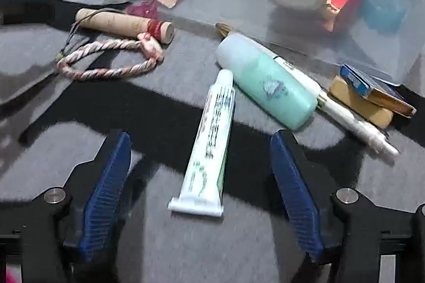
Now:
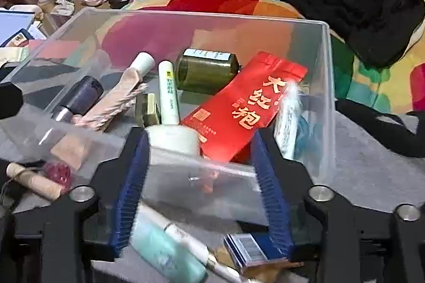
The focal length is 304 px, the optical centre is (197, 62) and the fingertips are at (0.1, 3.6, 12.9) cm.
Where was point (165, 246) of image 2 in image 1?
[276, 72]
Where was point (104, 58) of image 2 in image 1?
out of view
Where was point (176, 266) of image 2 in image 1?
[285, 95]
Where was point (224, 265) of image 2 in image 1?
[336, 101]
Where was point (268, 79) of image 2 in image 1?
out of view
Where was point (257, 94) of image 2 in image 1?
out of view
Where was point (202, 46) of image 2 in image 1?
out of view
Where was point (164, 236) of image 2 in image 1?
[274, 63]
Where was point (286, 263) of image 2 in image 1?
[402, 105]
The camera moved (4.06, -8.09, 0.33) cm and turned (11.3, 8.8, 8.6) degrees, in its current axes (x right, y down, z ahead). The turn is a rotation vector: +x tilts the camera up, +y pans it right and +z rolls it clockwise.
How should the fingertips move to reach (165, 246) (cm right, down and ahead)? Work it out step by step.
In image 1: (276, 72)
Lens distortion: too large to triangulate
Depth by eye ≈ 16.2 cm
Right of the camera ≈ -2.0 cm
Down from the camera ≈ 11.4 cm
Offset = (right, down, depth) − fingertips = (-2.0, 11.4, 16.2) − (0.1, 3.6, 12.9) = (-2.1, 7.8, 3.3) cm
Is that point where the fingertips would close? no
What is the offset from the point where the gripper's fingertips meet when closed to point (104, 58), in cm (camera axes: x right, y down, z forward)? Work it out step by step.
In image 1: out of view, so can't triangulate
Depth by eye ≈ 34.8 cm
Right of the camera ≈ -11.0 cm
Down from the camera ≈ -0.4 cm
Offset = (right, down, depth) − fingertips = (-11.0, -0.4, 34.8) − (0.1, 3.6, 12.9) = (-11.1, -4.0, 21.9) cm
Is that point where the fingertips would close? no
